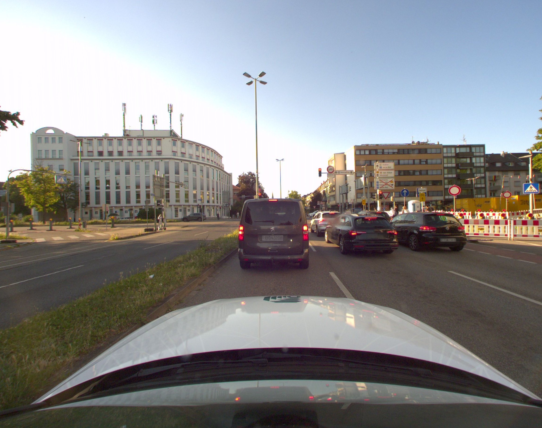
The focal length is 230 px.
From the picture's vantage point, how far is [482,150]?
5799cm

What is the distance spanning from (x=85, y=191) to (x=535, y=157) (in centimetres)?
7774

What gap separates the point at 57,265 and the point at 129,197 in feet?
190

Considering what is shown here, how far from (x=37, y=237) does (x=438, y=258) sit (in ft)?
102

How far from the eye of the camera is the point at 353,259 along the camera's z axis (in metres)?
7.14

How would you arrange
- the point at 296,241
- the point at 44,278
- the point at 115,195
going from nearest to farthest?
the point at 296,241
the point at 44,278
the point at 115,195

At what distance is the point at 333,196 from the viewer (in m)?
72.3

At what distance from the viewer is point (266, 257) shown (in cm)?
560

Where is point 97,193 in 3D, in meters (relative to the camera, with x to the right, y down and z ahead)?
(-43.14, -5.12, 58.06)

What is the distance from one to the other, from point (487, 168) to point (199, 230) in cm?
7559

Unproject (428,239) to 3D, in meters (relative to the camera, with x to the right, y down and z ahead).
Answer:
(5.56, 0.90, 7.83)

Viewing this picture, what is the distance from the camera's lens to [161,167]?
58330mm

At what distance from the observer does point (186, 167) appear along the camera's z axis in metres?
61.0

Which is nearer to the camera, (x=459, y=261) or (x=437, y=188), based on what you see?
(x=459, y=261)

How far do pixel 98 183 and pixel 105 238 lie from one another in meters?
61.2

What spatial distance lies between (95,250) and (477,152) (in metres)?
80.9

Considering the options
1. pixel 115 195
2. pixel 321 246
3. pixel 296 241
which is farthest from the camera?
pixel 115 195

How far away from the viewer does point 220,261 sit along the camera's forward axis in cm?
676

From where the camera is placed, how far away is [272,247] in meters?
5.64

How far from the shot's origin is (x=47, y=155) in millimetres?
60557

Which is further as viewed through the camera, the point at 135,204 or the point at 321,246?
the point at 135,204

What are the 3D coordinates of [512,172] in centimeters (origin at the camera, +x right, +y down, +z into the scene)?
(6475, -1101, 5827)
